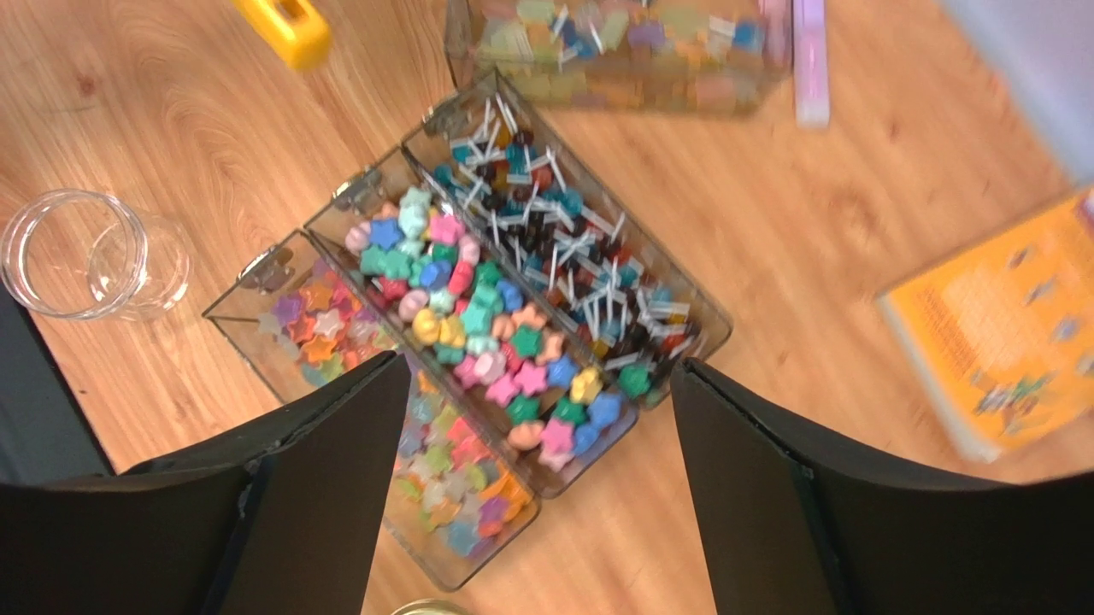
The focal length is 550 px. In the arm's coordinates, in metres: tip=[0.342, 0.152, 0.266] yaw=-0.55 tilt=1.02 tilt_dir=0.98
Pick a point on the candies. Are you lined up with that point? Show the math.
Candies: at (478, 314)
Going straight down, the gripper lands at: (522, 378)
Offset right in the image ≈ -0.030 m
Offset up in the image ≈ 0.043 m
Image right, in the arm's axes = (cos(yaw), sin(yaw)) = (cos(-0.55), sin(-0.55)) = (0.853, -0.523)
Image up, in the arm's axes = (-sin(yaw), cos(yaw)) = (0.523, 0.853)
Move = offset right × image right + offset up × image up = -0.030 × (0.853, -0.523) + 0.043 × (0.523, 0.853) = (-0.003, 0.052) m
New position = tip + move = (0.342, 0.152) + (-0.003, 0.052) = (0.339, 0.204) m
Distance to move = √((-0.003)² + 0.052²) = 0.052 m
Lined up (within 0.02 m)? 0.052 ≥ 0.02, so no
